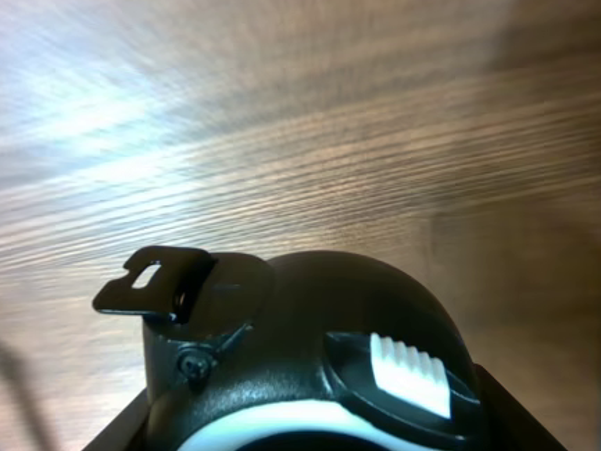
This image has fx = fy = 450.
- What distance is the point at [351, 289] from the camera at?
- 6.7 cm
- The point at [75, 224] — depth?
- 18.8 cm
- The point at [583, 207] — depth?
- 16.8 cm
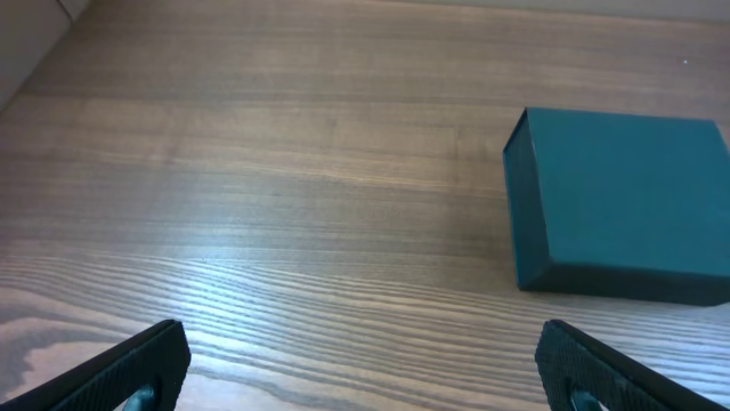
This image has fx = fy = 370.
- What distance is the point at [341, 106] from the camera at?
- 51.0 cm
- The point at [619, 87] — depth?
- 52.9 cm
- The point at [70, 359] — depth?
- 35.3 cm
